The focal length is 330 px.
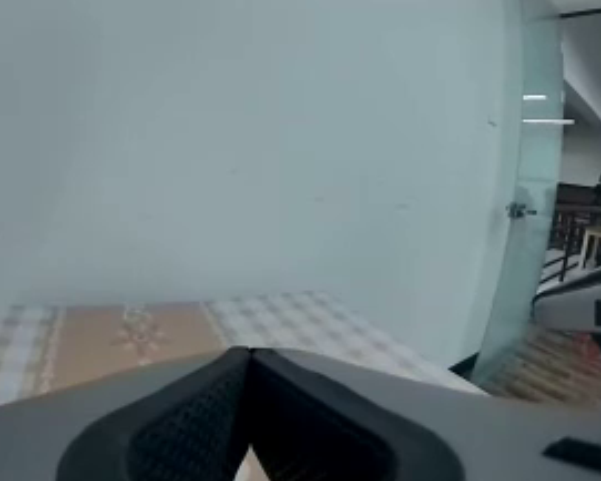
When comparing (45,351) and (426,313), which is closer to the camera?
(45,351)

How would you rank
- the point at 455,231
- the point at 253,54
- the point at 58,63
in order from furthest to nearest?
the point at 455,231
the point at 253,54
the point at 58,63

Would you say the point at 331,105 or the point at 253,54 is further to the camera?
the point at 331,105

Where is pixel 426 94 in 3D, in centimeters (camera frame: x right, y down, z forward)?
(47.3, -51.6, 112.8)

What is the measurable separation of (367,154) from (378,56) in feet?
1.049

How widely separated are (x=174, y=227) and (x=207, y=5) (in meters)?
0.545

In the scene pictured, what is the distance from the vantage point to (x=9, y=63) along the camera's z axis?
18.16 inches

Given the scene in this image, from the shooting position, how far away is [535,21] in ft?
5.306

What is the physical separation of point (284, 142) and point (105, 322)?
0.606 meters

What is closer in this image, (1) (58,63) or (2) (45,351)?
(2) (45,351)

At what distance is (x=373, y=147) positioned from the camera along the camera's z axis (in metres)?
1.036

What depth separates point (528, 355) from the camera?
82.68 inches

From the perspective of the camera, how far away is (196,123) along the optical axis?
71.6 centimetres

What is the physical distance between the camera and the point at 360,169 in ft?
3.367

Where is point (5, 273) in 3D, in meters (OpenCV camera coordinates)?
(-0.619, 0.096, 0.559)

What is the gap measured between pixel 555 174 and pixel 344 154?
72.74 inches

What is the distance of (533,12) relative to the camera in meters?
1.591

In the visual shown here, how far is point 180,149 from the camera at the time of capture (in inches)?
28.05

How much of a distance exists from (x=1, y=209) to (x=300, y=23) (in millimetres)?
871

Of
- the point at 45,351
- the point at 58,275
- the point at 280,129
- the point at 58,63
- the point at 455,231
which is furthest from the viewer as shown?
the point at 455,231

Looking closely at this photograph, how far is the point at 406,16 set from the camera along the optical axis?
3.290 feet

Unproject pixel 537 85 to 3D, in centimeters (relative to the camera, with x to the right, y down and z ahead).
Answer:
(144.1, -85.4, 168.4)

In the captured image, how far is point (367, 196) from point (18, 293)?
3.235 feet
